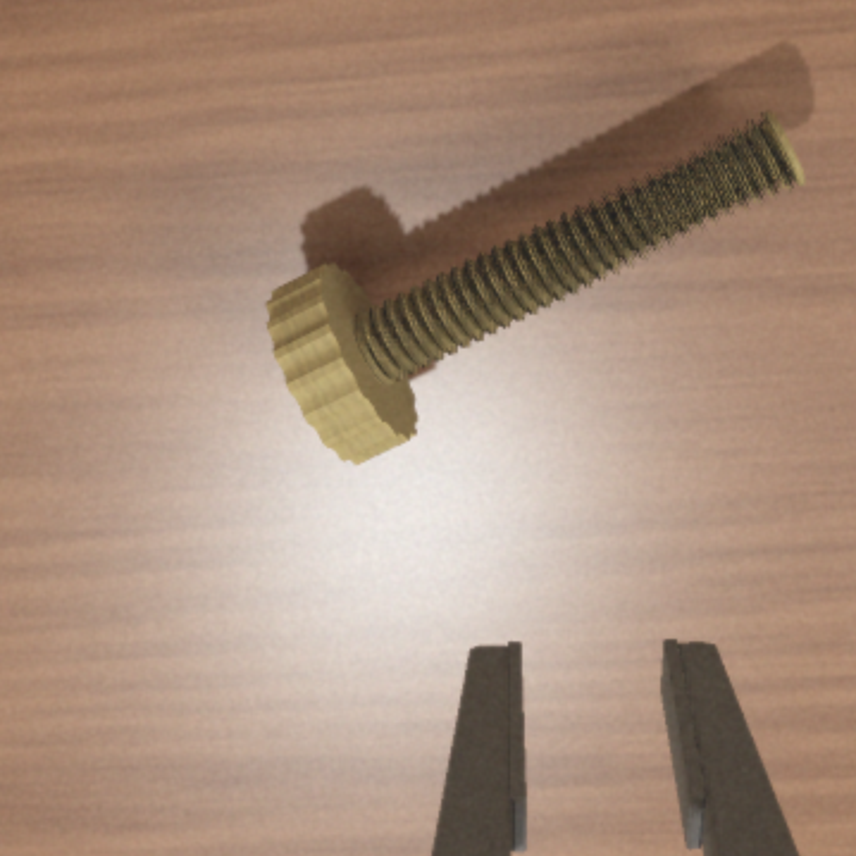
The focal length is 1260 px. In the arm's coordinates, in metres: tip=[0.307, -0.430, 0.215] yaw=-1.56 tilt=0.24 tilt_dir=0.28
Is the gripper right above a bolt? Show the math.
Bolt: at (413, 330)
Going straight down, the gripper lands at: (583, 328)
Gap right in the image ≈ -0.032 m
Gap up in the image ≈ 0.006 m
Image right, in the arm's axes = (cos(yaw), sin(yaw)) = (cos(-1.56), sin(-1.56)) = (0.011, -1.000)
Image up, in the arm's axes = (-sin(yaw), cos(yaw)) = (1.000, 0.011)
Move = gap right · image right + gap up · image up = -0.032 · (0.011, -1.000) + 0.006 · (1.000, 0.011) = (0.006, 0.032) m
New position = tip + move = (0.307, -0.430) + (0.006, 0.032) = (0.313, -0.398) m
Distance to move = √(0.006² + 0.032²) = 0.033 m
Lined up (within 0.02 m)? 0.033 ≥ 0.02, so no
